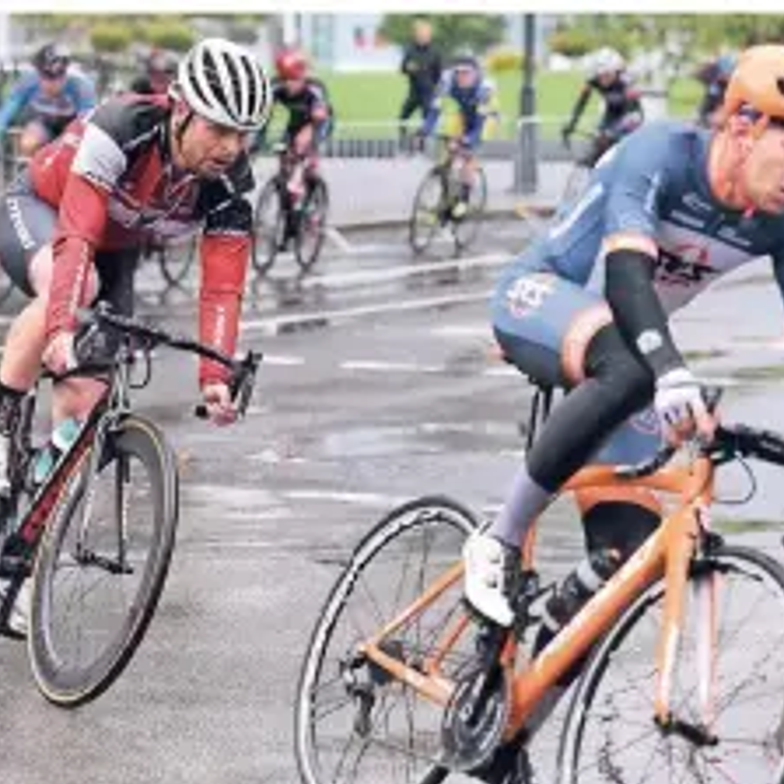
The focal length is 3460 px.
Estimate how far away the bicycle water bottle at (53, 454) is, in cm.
1007.8
